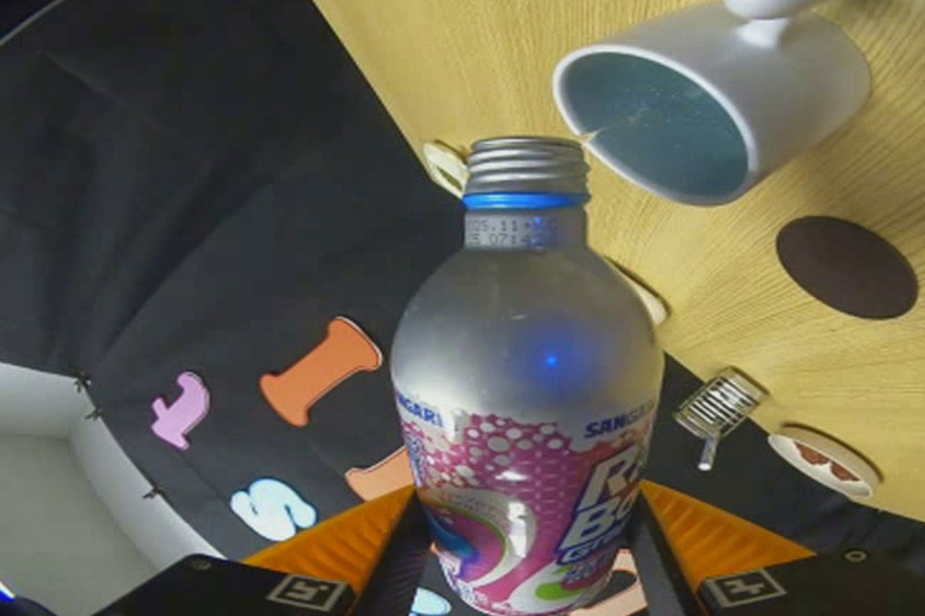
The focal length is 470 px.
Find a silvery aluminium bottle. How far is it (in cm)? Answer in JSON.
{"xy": [530, 363], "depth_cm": 8.6}
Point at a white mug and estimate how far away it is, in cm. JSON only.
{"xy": [750, 71], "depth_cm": 7.8}
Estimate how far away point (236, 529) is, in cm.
67.6
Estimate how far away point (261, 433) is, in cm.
66.0
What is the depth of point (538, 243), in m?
0.10
